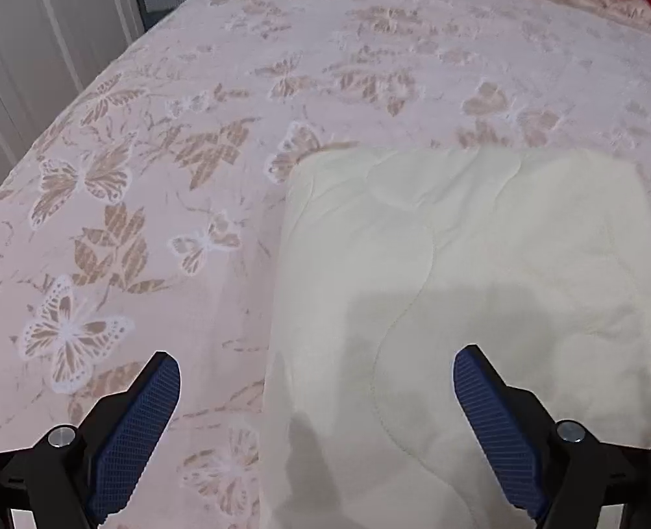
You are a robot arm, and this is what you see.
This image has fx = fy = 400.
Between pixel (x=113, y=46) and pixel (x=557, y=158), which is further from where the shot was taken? pixel (x=113, y=46)
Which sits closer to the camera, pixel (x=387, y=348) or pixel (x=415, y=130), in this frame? pixel (x=387, y=348)
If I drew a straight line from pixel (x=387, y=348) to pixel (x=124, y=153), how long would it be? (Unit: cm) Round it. 41
